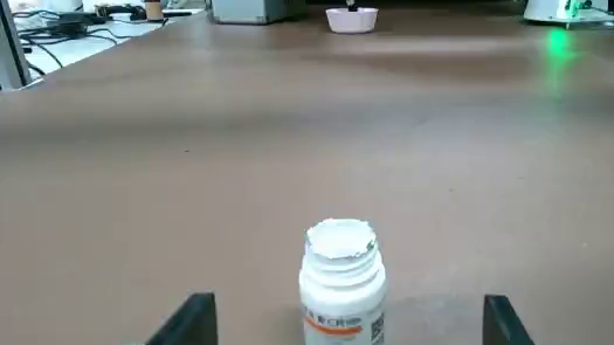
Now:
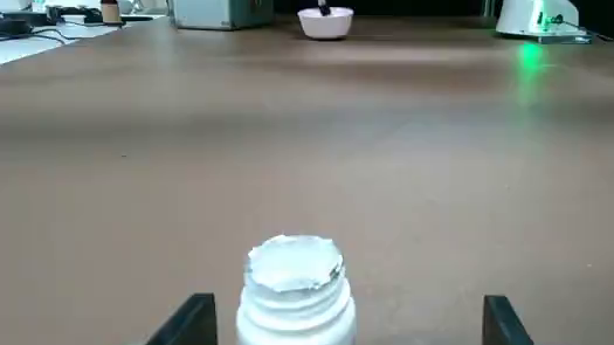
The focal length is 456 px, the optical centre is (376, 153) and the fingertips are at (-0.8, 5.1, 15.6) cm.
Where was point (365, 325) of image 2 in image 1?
[393, 290]
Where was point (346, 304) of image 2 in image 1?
[378, 269]
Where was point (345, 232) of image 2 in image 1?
[376, 219]
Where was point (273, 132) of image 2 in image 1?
[308, 127]
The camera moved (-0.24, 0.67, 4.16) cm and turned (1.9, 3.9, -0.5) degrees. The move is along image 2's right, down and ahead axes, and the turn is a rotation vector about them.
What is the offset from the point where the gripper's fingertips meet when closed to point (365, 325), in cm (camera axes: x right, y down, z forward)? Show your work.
Same point in image 1: (393, 290)
Lens distortion: small
With the camera's turn undone = (393, 290) rotated by (-1.9, -3.9, 0.5) degrees = (361, 307)
Shift in y = 307 − 325 = -18 px
Pixels from centre = 307 − 153 = 154 px
Depth = (focal length × move down − pixels from centre × move ahead) / shift = (456 × 0.67 − 154 × 4.16) / (-18) = (305.52 − 640.64) / (-18) = -335.12 / (-18) = 18.6 cm
Right of the camera = (x − centre x) × depth / focal length = (365 − 376) × 18.6 / 456 = -0.4 cm
Down from the camera = (y − centre y) × depth / focal length = (325 − 153) × 18.6 / 456 = 7.0 cm
From the fingertips = (right, down, depth) − fingertips = (-0.4, 7.0, 18.6) − (-0.8, 5.1, 15.6) = (0.4, 1.9, 3.0) cm
If I closed now, would that point be between the fingertips? no
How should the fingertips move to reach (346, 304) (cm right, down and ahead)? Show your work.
Same point in image 1: (378, 269)
Lens distortion: small
With the camera's turn undone = (378, 269) rotated by (-1.9, -3.9, 0.5) degrees = (346, 285)
Shift in y = 285 − 304 = -19 px
Pixels from centre = 285 − 153 = 132 px
Depth = (focal length × move down − pixels from centre × move ahead) / shift = (456 × 0.67 − 132 × 4.16) / (-19) = (305.52 − 549.12) / (-19) = -243.6 / (-19) = 12.8 cm
Right of the camera = (x − centre x) × depth / focal length = (346 − 376) × 12.8 / 456 = -0.8 cm
Down from the camera = (y − centre y) × depth / focal length = (304 − 153) × 12.8 / 456 = 4.2 cm
From the fingertips = (right, down, depth) − fingertips = (-0.8, 4.2, 12.8) − (-0.8, 5.1, 15.6) = (0.0, -0.9, -2.8) cm
If I closed now, would that point be between the fingertips? maybe
